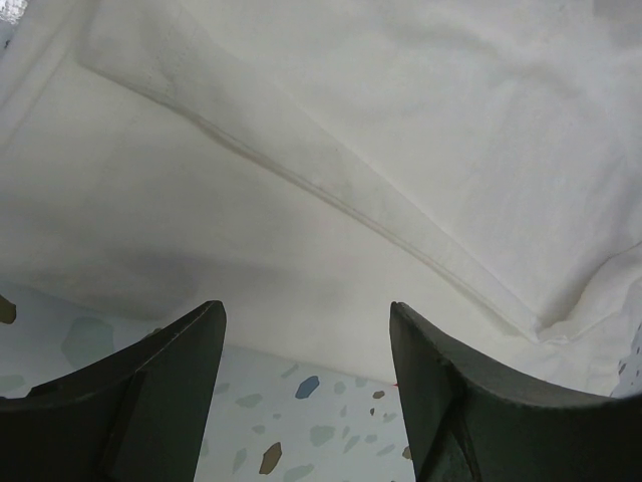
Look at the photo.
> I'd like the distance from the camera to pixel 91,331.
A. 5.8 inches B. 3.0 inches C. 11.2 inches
A. 5.8 inches
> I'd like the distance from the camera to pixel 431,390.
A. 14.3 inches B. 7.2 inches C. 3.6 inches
C. 3.6 inches
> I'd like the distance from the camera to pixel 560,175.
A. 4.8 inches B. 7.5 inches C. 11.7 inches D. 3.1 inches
C. 11.7 inches
